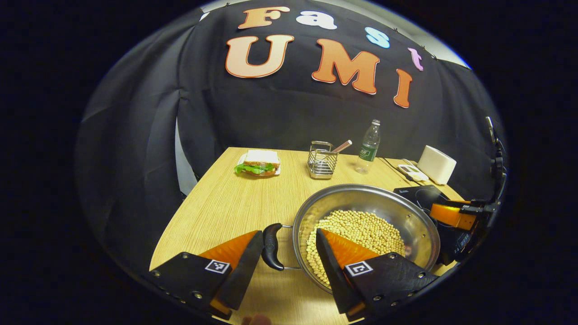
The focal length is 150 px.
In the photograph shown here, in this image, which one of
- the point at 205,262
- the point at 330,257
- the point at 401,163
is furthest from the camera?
the point at 401,163

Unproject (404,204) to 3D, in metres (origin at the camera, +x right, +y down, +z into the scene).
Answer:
(0.250, 0.097, 0.228)

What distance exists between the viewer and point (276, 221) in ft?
0.884

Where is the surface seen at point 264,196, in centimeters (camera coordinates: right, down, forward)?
(-6.0, 8.6, 33.9)

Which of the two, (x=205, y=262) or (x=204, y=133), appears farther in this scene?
(x=204, y=133)

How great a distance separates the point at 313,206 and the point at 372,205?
0.152 meters

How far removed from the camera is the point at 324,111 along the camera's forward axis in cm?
65.7

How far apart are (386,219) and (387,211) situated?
0.074 ft

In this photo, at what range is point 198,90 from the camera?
1.777 ft

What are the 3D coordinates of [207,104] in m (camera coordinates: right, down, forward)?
(-0.432, -0.369, 0.612)

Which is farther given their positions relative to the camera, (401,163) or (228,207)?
(401,163)

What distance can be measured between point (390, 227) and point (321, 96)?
66.1 centimetres

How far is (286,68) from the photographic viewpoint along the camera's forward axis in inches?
20.74

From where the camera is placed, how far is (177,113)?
51.1 centimetres

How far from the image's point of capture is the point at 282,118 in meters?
0.664

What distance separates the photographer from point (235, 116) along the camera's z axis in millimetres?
643

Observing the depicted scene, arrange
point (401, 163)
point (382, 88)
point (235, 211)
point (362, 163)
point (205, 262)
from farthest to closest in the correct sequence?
point (401, 163), point (382, 88), point (362, 163), point (235, 211), point (205, 262)

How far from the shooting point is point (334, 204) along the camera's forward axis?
10.49 inches

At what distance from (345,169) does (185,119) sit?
791mm

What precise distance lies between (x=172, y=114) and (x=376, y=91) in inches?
41.95

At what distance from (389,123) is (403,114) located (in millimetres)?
155

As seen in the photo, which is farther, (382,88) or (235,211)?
(382,88)

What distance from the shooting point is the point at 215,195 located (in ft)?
1.021
